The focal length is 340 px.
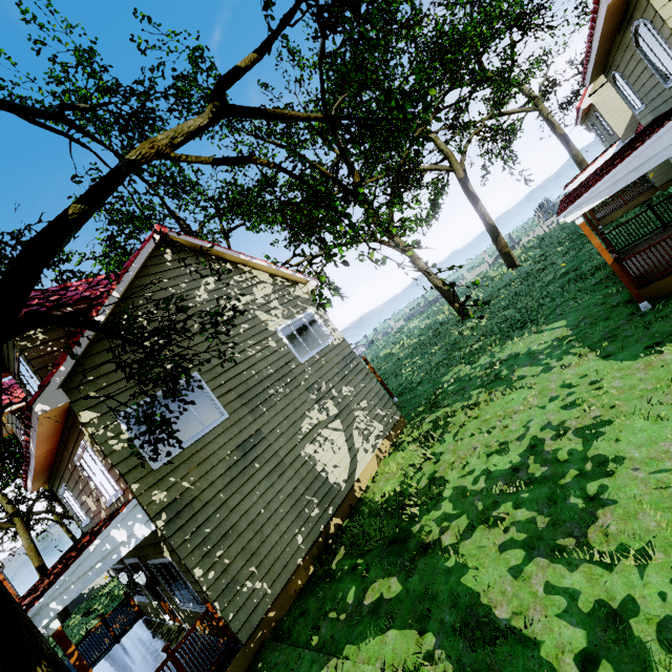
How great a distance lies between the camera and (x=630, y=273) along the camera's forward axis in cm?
955

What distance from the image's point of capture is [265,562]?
7367mm

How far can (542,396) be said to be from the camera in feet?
26.3

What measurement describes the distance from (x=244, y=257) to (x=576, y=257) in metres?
17.1

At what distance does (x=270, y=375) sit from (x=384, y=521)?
482cm

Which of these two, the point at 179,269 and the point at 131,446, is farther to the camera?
the point at 179,269

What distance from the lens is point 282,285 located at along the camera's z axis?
11914 mm

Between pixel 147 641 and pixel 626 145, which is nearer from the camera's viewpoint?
pixel 147 641

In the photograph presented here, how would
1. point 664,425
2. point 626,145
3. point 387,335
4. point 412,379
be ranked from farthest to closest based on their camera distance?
point 387,335 > point 412,379 > point 626,145 > point 664,425

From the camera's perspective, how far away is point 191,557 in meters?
6.61

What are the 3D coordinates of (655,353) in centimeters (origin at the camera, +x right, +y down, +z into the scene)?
(636, 34, 668)

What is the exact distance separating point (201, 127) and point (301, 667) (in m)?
7.88

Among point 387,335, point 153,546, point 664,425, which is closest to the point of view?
point 664,425

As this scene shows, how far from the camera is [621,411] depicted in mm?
5914

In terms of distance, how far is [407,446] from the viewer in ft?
34.7

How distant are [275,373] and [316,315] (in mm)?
3155

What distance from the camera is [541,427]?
698 centimetres

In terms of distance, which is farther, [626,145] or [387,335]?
[387,335]

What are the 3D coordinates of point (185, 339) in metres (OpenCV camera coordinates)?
(-3.90, 0.10, 8.69)

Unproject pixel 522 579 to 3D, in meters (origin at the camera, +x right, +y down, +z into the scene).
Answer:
(2.45, 3.20, 4.43)

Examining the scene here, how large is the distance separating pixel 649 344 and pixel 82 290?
1315cm

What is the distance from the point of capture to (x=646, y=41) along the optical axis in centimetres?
790

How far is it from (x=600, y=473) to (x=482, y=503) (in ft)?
6.46
